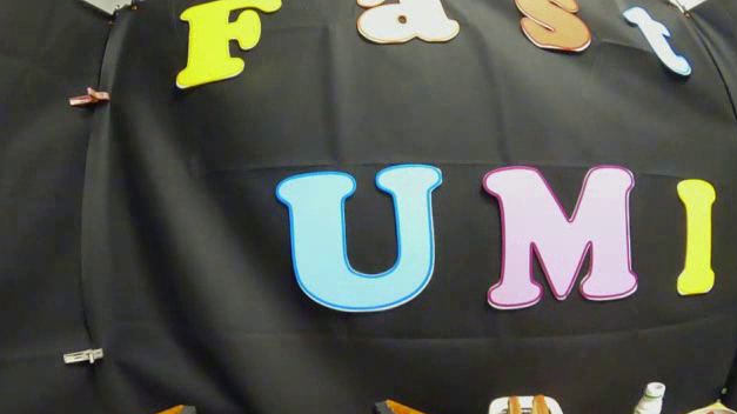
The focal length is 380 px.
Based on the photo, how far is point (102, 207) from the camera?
749 mm

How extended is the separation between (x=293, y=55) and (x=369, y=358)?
0.77m

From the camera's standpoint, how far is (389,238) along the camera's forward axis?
2.387 feet

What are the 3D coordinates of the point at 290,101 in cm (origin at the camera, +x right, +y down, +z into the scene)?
(-16.0, -26.7, 79.1)

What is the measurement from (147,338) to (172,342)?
7.1 centimetres

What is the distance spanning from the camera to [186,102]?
808mm

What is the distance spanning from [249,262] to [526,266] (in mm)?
560

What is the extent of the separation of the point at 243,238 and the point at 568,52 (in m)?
0.90

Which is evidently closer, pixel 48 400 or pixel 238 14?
pixel 48 400

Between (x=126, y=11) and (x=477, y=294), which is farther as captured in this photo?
(x=126, y=11)

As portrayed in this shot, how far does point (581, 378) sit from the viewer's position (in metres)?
0.62

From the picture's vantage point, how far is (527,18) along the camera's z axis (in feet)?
2.45

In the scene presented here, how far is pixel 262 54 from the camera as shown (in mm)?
817

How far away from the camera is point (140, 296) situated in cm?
72.6

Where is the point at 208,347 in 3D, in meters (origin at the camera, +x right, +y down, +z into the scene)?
(-0.320, 0.327, 0.668)

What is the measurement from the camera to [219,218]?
2.478ft

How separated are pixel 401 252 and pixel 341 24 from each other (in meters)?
0.62

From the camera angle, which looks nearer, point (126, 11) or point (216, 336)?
point (216, 336)

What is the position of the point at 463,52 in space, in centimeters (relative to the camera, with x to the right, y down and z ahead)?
(23.1, -39.4, 77.0)

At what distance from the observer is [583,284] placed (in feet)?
2.18
